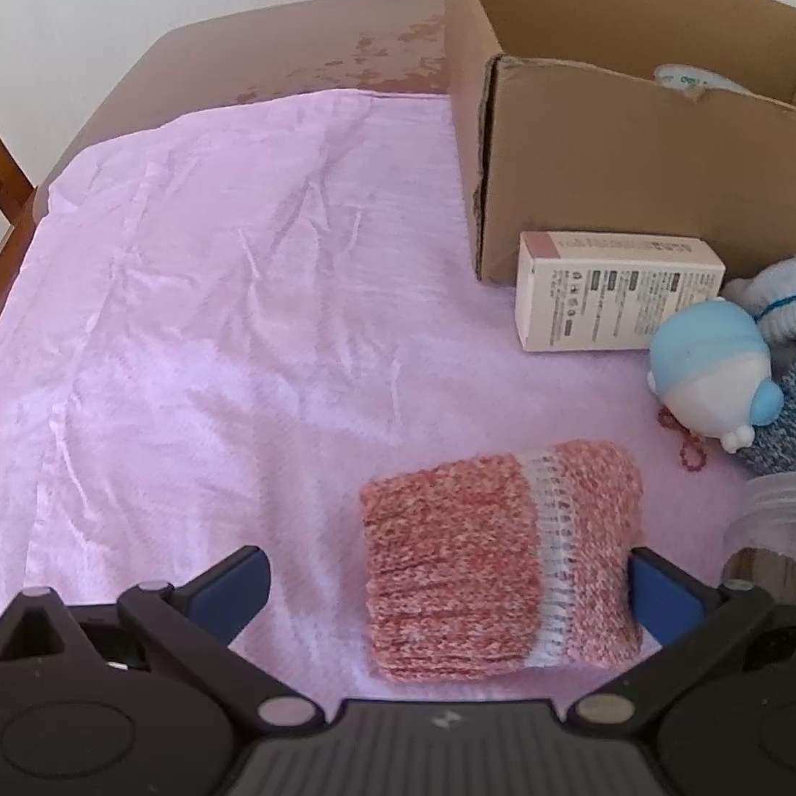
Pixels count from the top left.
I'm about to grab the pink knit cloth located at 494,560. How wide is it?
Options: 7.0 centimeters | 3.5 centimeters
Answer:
7.0 centimeters
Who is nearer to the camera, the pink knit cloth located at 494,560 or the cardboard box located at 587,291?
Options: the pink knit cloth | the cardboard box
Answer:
the pink knit cloth
